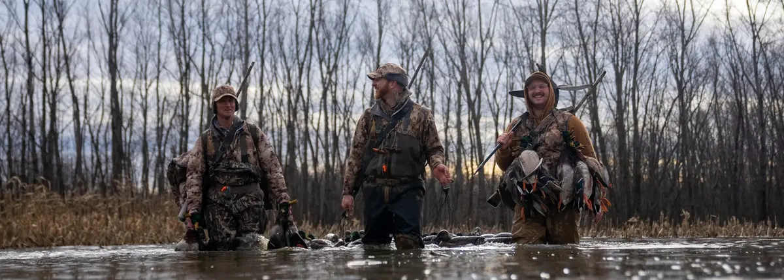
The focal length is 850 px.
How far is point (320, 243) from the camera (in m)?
8.992
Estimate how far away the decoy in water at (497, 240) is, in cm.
953.9
